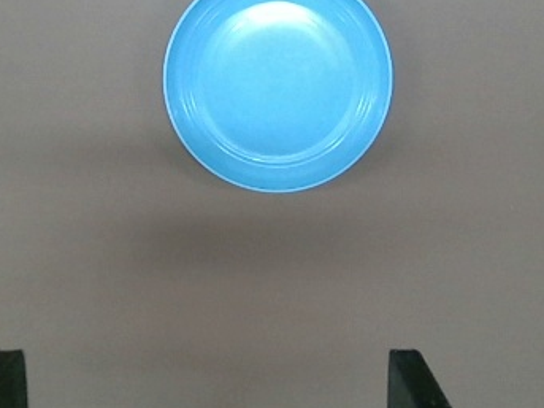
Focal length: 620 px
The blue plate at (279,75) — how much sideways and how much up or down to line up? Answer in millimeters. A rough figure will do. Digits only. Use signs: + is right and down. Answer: (38, -77)
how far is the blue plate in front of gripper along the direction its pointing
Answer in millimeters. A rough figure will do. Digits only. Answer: 392
